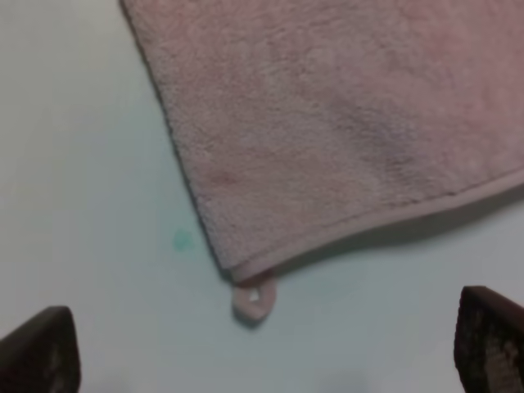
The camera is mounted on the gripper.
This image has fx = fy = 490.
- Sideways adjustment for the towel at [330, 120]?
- 24 mm right
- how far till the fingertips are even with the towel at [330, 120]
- 100 mm
